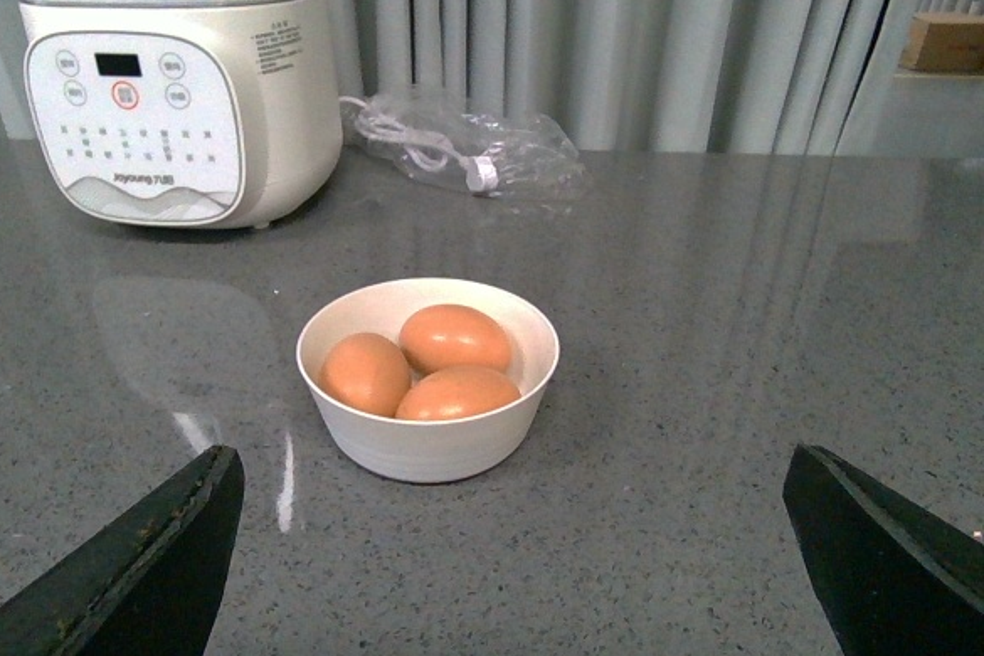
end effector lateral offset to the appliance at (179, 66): Left by 182 mm.
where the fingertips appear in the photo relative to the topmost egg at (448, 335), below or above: Below.
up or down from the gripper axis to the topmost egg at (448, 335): Down.
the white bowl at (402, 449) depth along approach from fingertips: 133 mm.
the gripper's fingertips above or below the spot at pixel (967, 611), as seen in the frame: Above.
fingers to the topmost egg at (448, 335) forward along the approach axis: 203 mm.
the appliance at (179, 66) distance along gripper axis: 374 mm.
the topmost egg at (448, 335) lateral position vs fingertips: Left by 8 mm.
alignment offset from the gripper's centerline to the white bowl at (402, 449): Left by 27 mm and down by 115 mm.
